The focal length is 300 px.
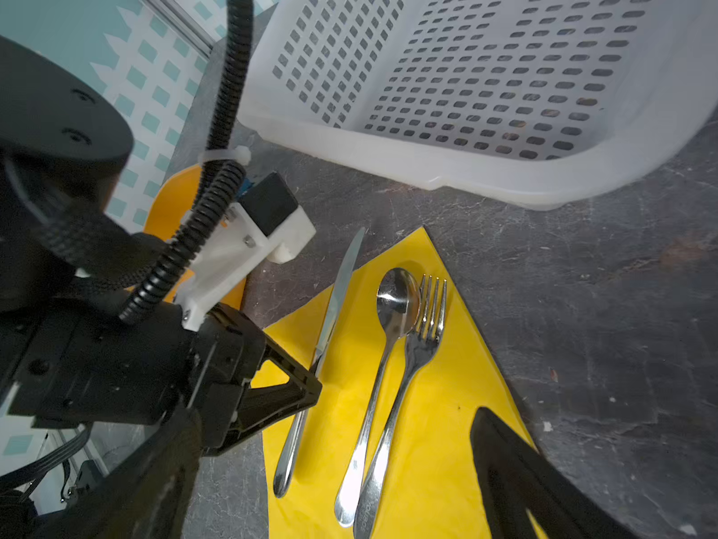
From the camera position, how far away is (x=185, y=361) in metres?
0.140

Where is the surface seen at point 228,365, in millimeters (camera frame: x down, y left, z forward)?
(39, 58, 129)

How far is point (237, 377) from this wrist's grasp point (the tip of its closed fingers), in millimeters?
62

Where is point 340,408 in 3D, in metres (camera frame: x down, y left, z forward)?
(0.098, 0.015, 0.231)

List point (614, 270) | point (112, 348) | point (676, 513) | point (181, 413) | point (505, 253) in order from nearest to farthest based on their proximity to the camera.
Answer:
point (181, 413) → point (112, 348) → point (676, 513) → point (614, 270) → point (505, 253)

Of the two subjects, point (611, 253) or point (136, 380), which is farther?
point (611, 253)

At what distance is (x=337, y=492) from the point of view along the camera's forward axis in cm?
21.5

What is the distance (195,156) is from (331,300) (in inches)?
15.92

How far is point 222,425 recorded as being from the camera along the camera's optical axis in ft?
0.433

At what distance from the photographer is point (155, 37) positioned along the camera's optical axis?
0.572 meters

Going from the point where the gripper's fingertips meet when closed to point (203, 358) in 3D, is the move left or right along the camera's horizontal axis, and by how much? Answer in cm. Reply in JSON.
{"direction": "left", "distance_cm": 5.9}

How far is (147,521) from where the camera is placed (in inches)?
2.91

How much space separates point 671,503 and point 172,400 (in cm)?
22.2

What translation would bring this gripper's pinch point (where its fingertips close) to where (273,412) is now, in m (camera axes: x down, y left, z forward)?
(0.036, 0.045, 0.092)

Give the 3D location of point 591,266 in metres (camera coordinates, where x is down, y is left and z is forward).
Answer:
(-0.002, -0.127, 0.178)

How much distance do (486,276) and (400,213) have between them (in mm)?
83

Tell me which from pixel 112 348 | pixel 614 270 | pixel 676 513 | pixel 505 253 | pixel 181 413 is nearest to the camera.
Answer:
pixel 181 413

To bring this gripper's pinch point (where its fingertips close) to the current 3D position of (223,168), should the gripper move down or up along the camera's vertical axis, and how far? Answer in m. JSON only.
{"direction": "up", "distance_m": 0.087}

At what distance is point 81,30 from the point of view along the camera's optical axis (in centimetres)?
48.1

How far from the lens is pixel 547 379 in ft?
0.574

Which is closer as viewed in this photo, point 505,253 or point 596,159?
point 596,159

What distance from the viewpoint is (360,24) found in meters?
0.268

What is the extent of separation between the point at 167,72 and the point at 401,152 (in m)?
0.724

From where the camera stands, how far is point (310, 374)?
0.688ft

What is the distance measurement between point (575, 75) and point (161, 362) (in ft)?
0.937

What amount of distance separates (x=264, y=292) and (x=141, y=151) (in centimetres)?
50.9
